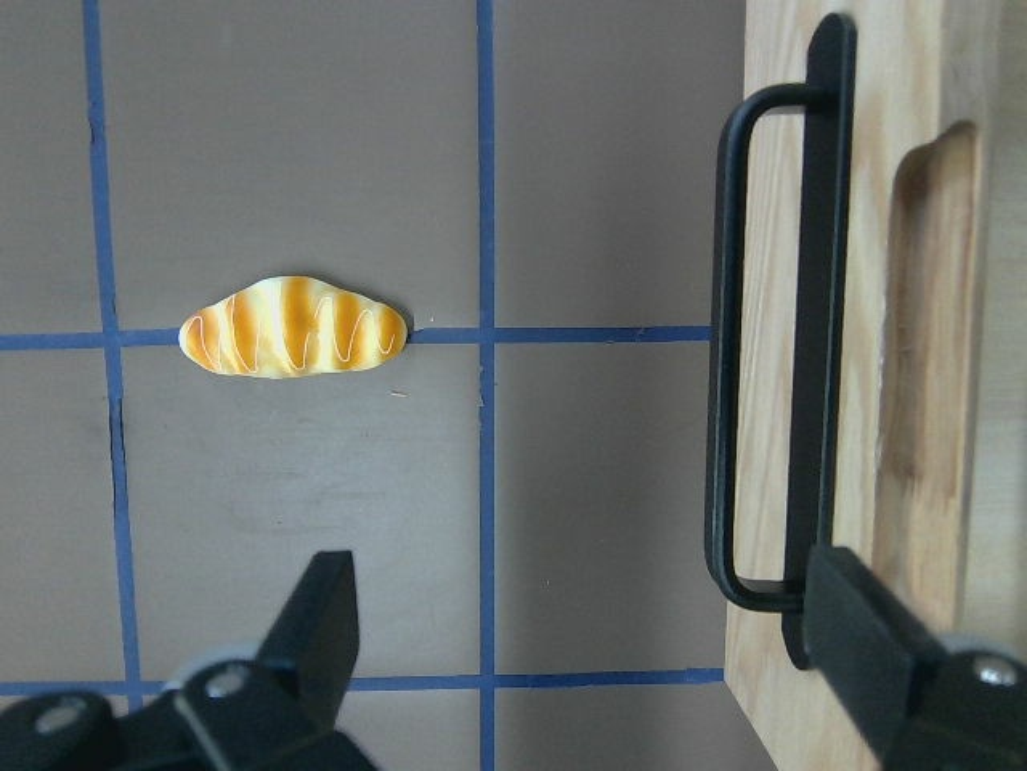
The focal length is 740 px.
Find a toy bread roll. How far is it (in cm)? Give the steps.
Position in the image: (291, 331)
Opposite edges: (180, 327), (408, 327)
Span in the image = 408 − 180 = 228 px
Real span ≈ 14.5 cm
Depth = focal length × real span ÷ span in the image = 740 × 14.5 ÷ 228 = 47.1 cm
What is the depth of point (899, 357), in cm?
21.7
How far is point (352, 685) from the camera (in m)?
0.512
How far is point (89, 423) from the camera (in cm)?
49.0
